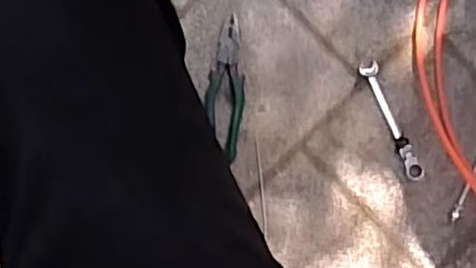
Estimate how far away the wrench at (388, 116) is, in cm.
86.6
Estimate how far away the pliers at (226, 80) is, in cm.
86.4
